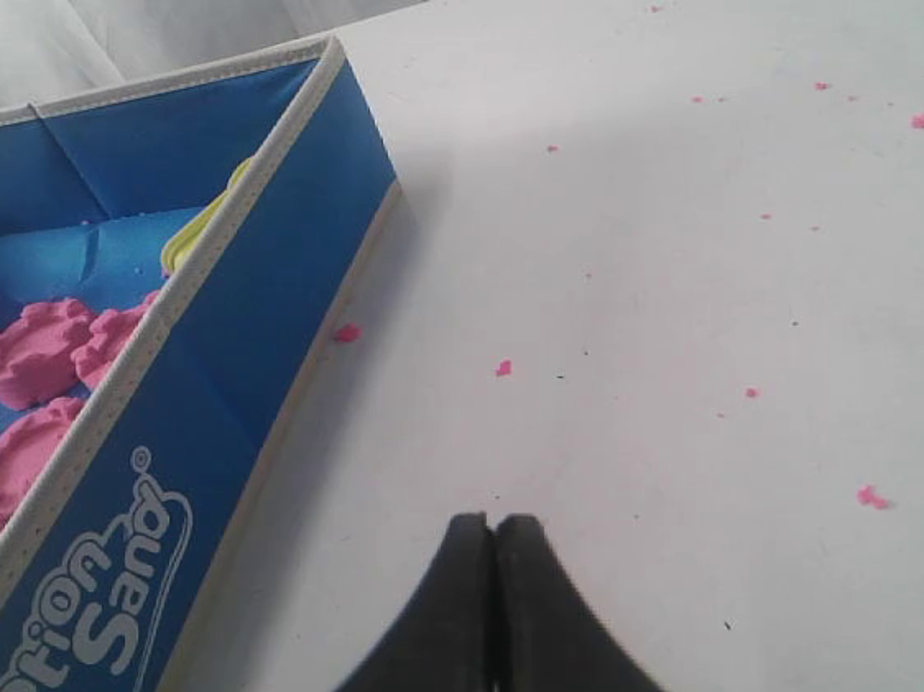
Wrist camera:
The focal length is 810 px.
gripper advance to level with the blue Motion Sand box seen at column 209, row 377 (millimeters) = 174
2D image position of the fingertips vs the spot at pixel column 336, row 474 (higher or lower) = lower
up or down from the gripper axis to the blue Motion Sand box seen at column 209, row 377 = down
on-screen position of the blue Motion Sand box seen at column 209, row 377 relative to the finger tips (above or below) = above
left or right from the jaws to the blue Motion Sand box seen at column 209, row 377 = left
